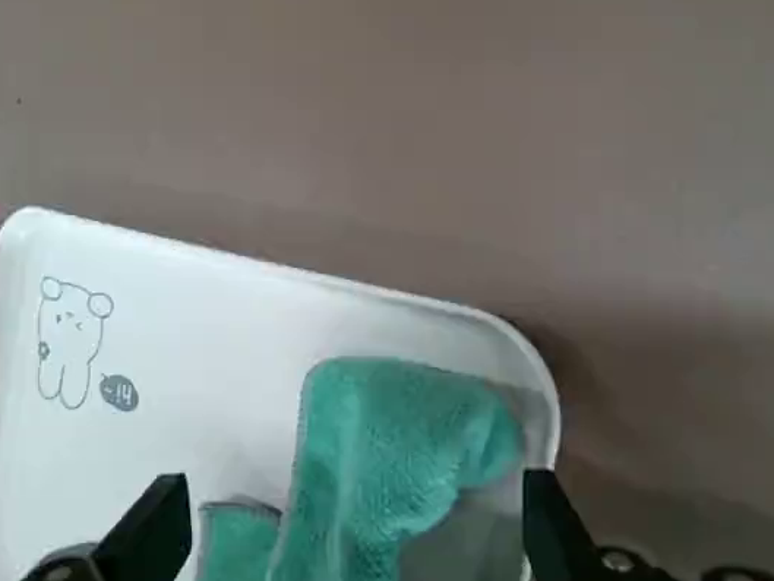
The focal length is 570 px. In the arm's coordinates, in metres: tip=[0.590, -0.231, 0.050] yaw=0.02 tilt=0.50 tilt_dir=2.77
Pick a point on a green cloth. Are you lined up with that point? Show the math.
Green cloth: pixel (395, 435)
Where the gripper would land: (382, 463)
Gap right in the picture ≈ 0.003 m
Gap up in the picture ≈ 0.009 m
Picture right, in the arm's axes = (cos(yaw), sin(yaw)) = (cos(0.02), sin(0.02)) = (1.000, 0.020)
Picture up, in the arm's axes = (-sin(yaw), cos(yaw)) = (-0.020, 1.000)
Move = gap right * picture right + gap up * picture up = 0.003 * (1.000, 0.020) + 0.009 * (-0.020, 1.000) = (0.003, 0.009) m
New position = tip + move = (0.590, -0.231) + (0.003, 0.009) = (0.593, -0.222) m
Distance to move = sqrt(0.003^2 + 0.009^2) = 0.009 m
Lined up (within 0.02 m)? 0.009 < 0.02, so yes
